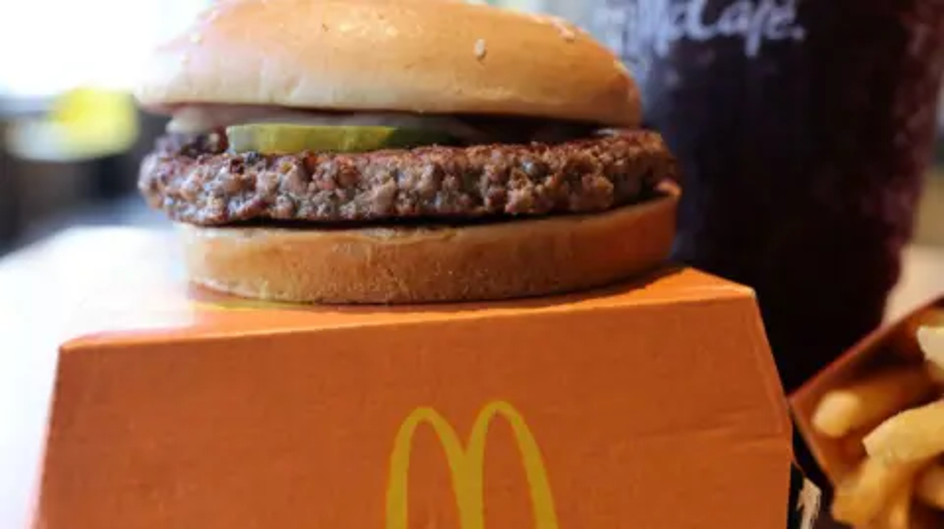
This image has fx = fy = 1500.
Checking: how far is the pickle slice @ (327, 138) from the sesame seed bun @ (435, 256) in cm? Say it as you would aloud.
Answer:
Three centimetres.
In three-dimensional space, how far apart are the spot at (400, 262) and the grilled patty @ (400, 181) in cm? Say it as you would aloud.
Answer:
Two centimetres.
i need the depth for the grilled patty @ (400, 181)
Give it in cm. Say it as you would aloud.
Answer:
Twenty-eight centimetres.
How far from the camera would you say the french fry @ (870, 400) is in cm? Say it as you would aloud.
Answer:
Thirty-one centimetres.
